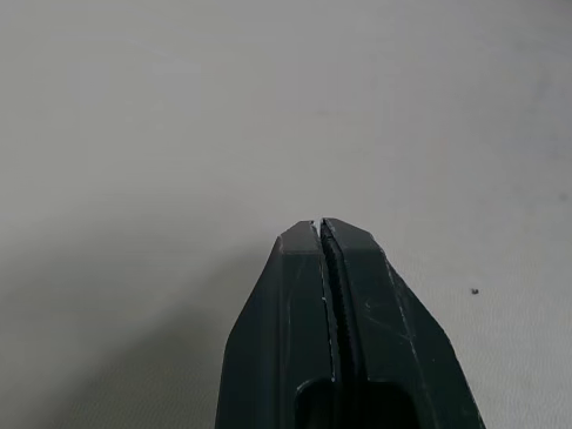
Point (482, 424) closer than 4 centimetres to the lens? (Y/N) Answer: N
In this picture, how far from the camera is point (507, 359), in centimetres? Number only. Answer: 11
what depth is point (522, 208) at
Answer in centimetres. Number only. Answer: 14
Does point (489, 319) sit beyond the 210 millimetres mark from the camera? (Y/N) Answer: N
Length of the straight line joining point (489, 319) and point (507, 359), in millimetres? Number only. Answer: 10
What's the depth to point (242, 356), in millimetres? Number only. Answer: 62
